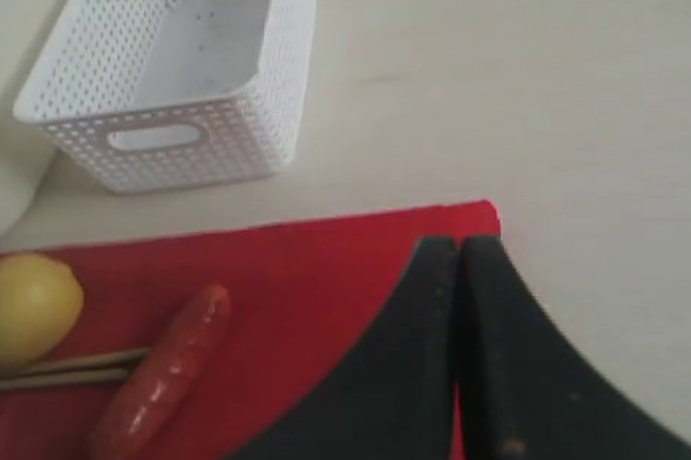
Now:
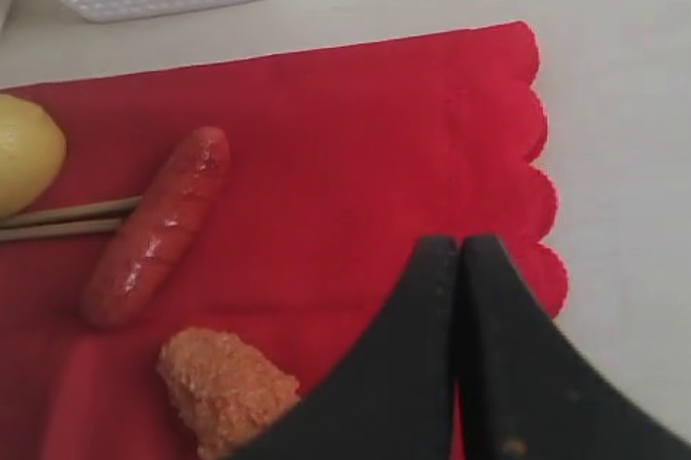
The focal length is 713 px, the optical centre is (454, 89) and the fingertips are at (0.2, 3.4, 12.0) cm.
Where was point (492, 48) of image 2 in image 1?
[462, 221]
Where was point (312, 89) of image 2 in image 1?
[309, 253]
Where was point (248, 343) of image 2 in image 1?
out of view
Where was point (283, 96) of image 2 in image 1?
[283, 259]
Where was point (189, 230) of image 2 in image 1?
[190, 377]
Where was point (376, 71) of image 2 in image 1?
[365, 239]
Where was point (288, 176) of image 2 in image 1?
[281, 330]
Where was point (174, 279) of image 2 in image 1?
[174, 422]
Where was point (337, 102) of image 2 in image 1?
[330, 264]
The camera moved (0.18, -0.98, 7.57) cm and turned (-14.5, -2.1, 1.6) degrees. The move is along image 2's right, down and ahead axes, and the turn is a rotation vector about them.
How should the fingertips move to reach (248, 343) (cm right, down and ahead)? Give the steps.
In image 1: out of view, so can't triangulate
Depth ≈ 30.2 cm
Right of the camera ≈ -8.6 cm
Down from the camera ≈ 10.6 cm
Offset = (right, down, depth) − fingertips = (-8.6, 10.6, 30.2) − (0.2, 3.4, 12.0) = (-8.8, 7.2, 18.2) cm
If I closed now, would that point be between the fingertips? no
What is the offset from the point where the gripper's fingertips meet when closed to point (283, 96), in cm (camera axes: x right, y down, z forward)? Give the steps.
In image 1: (283, 259)
Lens distortion: small
Without the rotation = (283, 259) rotated by (14.5, 2.1, -1.6) degrees = (317, 79)
Disparity in x = 317 − 283 = 34 px
Pixels from centre = 317 − 454 = -137 px
Depth = (focal length × move right − pixels from centre × move ahead) ÷ disparity = (713 × 0.18 − (-137) × 7.57) ÷ 34 = (128.34 − (-1037.09)) ÷ 34 = 1165.43 ÷ 34 = 34.3 cm
Right of the camera = (x − centre x) × depth ÷ focal length = (283 − 454) × 34.3 ÷ 713 = -8.2 cm
Down from the camera = (y − centre y) × depth ÷ focal length = (96 − 89) × 34.3 ÷ 713 = 0.3 cm
Offset = (right, down, depth) − fingertips = (-8.2, 0.3, 34.3) − (0.2, 3.4, 12.0) = (-8.4, -3.1, 22.3) cm
If I closed now, would that point be between the fingertips? no
